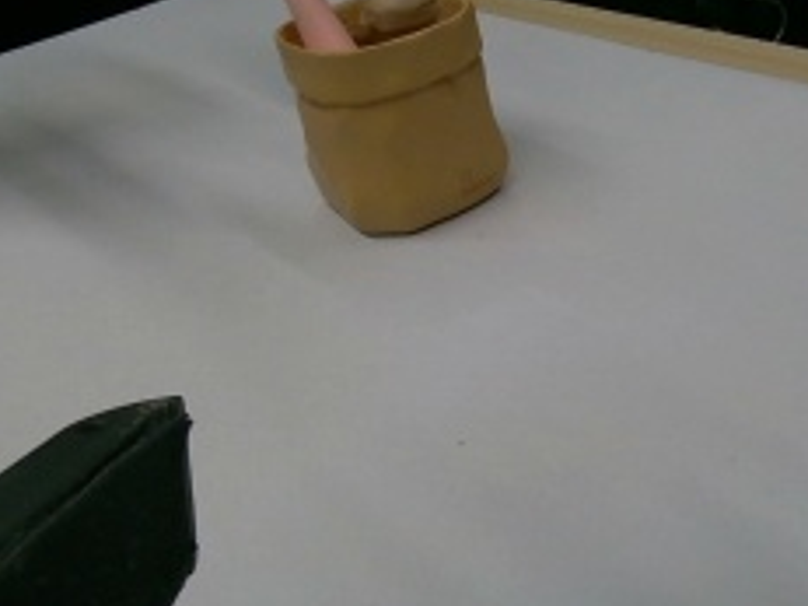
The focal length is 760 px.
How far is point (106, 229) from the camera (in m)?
0.34
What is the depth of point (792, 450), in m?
0.21
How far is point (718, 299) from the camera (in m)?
0.27
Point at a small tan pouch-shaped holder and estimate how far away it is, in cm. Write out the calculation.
Pixel: (407, 145)
Endpoints: (379, 42), (422, 230)
Apparent size = sqrt((422 - 379)^2 + (230 - 42)^2) = 193 px
Actual size: about 7.4 cm
Depth = focal length * actual size / apparent size = 760 * 7.4 / 193 = 29.1 cm
